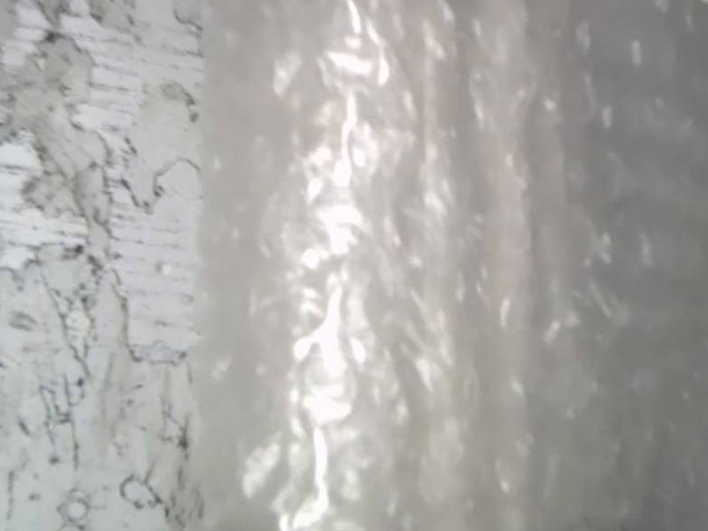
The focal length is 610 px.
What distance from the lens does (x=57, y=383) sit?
15.0cm

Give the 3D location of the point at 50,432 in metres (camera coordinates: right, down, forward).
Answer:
(-0.067, 0.035, 0.149)

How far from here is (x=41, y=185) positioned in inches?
5.96

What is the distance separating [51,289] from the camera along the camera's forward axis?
150mm

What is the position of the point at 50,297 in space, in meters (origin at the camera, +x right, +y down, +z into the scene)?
(-0.068, 0.006, 0.150)

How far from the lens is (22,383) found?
0.491 ft

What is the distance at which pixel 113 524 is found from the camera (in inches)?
5.82

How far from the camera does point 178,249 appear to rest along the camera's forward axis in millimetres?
150

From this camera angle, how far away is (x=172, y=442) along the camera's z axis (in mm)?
148

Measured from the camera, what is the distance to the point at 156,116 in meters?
0.15

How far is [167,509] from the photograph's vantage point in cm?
14.8
